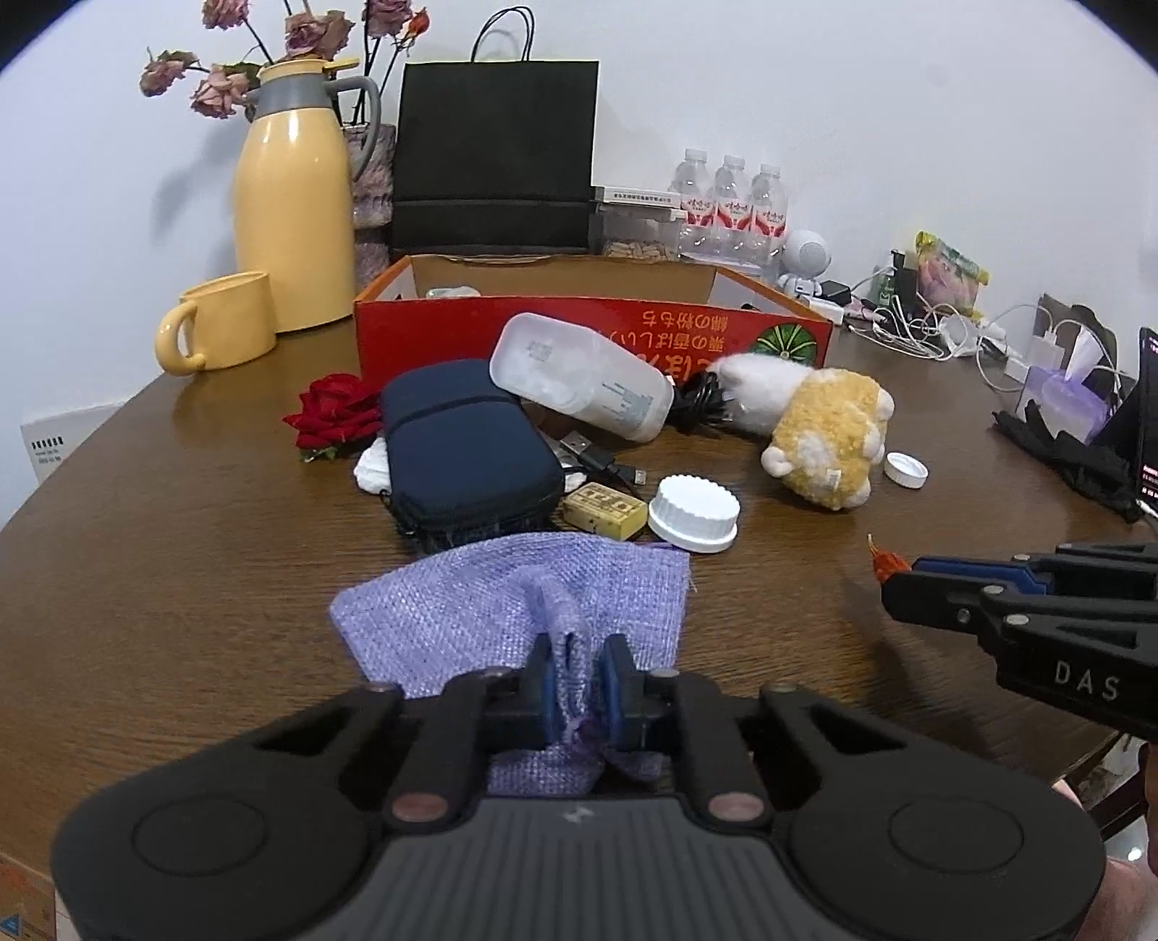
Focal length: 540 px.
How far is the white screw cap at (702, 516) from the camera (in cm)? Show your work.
Real size ≈ 4.0 cm
Opposite edges: (653, 498), (737, 530)
Apparent size = √((737 − 653)² + (530 − 498)²) = 90 px
Depth = focal length × real size ÷ apparent size = 540 × 4.0 ÷ 90 = 24.0 cm
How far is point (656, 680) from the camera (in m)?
0.108
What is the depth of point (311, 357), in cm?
42.1
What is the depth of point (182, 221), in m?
0.582
